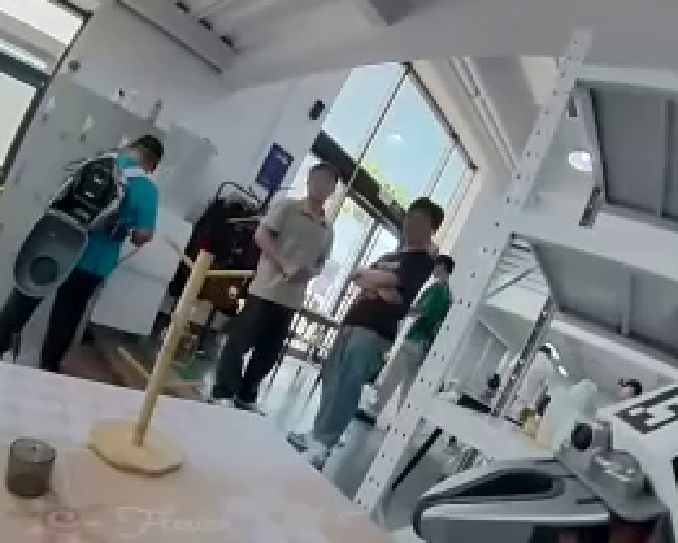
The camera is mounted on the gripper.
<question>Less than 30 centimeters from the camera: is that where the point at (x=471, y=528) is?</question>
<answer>yep</answer>
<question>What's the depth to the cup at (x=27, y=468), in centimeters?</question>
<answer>Approximately 33.9 centimeters.</answer>
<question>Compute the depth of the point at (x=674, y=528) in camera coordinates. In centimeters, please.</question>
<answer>Close to 12.8 centimeters.</answer>
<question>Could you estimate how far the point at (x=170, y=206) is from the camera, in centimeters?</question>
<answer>Its depth is about 321.7 centimeters.</answer>
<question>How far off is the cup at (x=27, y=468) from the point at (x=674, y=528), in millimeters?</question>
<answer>It comes to 574 millimeters.</answer>
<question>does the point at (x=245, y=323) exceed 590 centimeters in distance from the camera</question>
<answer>nope</answer>
